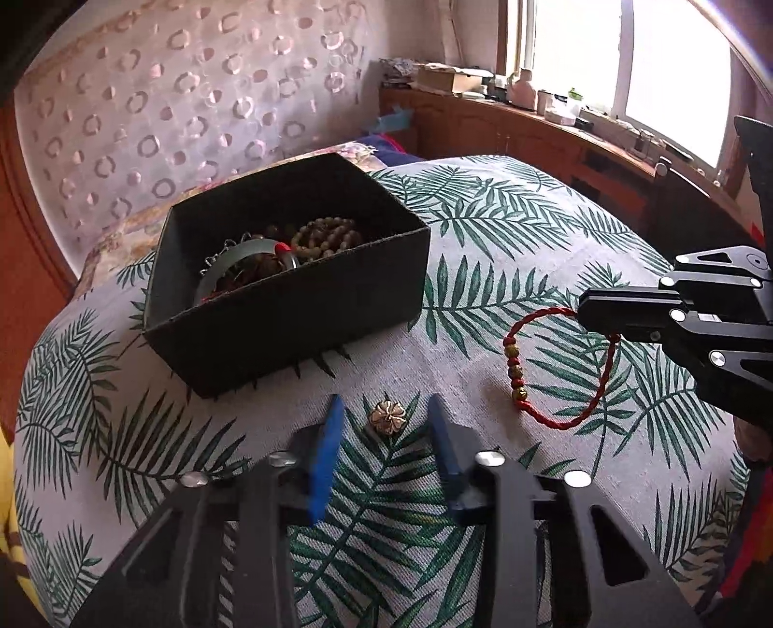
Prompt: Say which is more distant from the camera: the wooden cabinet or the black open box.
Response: the wooden cabinet

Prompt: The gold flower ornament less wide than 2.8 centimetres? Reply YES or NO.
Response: YES

